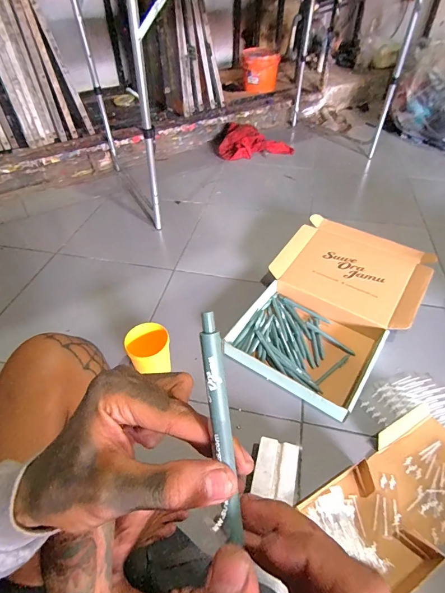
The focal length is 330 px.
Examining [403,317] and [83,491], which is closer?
[83,491]

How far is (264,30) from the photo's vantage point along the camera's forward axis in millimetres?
1928

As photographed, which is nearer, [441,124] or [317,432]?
[317,432]

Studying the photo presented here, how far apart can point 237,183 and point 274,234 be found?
42.4 cm

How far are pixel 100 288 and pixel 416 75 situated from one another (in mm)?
1626

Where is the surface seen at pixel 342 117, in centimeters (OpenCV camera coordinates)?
(66.8, -99.2, 181.4)

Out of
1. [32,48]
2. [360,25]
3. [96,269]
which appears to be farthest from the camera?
[360,25]

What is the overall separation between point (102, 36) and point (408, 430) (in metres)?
2.214

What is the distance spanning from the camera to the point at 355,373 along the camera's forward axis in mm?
732

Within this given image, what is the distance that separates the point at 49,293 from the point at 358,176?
52.25 inches

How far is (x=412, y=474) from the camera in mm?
592

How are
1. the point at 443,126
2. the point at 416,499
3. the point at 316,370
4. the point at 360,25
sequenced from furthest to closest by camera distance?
the point at 360,25 > the point at 443,126 > the point at 316,370 > the point at 416,499

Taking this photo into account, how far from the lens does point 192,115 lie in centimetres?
156.0

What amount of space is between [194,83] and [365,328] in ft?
4.381

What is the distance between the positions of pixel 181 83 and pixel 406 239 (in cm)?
110.8

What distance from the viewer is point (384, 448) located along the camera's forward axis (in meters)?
0.626

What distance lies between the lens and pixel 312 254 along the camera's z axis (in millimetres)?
926

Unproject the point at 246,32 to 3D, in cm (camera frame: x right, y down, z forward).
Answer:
(14.6, -162.4, 200.6)

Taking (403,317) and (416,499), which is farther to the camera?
(403,317)

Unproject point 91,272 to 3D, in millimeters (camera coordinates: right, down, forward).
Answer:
(-401, -74, 997)

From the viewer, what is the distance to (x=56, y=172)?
1317 millimetres

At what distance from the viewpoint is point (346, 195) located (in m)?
1.409

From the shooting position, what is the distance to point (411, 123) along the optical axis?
156.9cm
